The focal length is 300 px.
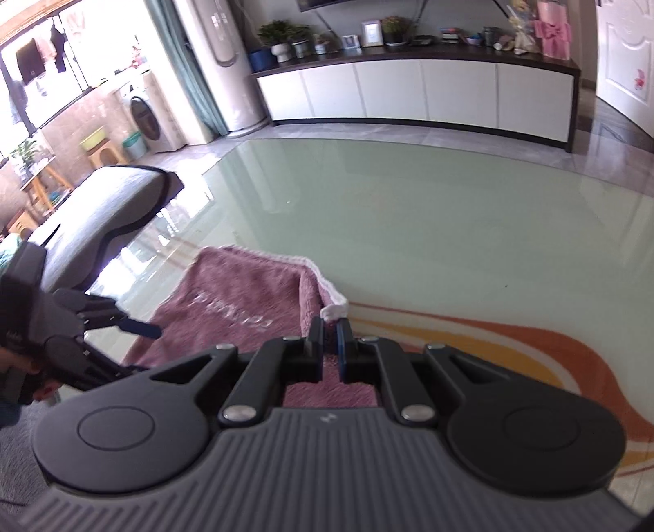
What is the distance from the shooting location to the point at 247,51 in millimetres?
1913

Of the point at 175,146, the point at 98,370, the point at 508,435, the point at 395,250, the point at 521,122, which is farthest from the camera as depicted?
the point at 175,146

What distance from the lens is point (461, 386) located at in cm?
6.4

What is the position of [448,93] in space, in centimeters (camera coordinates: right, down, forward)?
(57.5, -80.4, 130.4)

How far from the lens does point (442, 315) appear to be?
0.880 feet

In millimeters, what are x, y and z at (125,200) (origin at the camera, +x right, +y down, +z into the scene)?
(-697, -179, 834)

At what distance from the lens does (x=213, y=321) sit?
0.329 m

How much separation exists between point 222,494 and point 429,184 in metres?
0.422

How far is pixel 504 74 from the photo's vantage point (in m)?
1.056

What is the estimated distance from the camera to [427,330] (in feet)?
0.862

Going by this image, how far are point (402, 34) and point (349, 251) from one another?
1.695m

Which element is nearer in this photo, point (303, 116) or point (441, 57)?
point (441, 57)

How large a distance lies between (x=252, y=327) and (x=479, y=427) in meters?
0.288

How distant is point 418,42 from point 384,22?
0.838ft

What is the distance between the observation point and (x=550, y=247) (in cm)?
28.0

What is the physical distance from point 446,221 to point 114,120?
361.7 centimetres

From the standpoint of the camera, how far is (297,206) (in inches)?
17.55

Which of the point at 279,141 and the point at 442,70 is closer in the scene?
the point at 279,141

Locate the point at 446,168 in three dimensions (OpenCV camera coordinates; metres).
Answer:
(0.168, -0.127, 0.421)

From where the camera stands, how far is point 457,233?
1.090 feet

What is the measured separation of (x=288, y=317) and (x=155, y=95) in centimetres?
273.4

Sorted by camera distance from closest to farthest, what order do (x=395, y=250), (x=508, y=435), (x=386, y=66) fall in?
(x=508, y=435) → (x=395, y=250) → (x=386, y=66)

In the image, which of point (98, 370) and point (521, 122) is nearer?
point (98, 370)
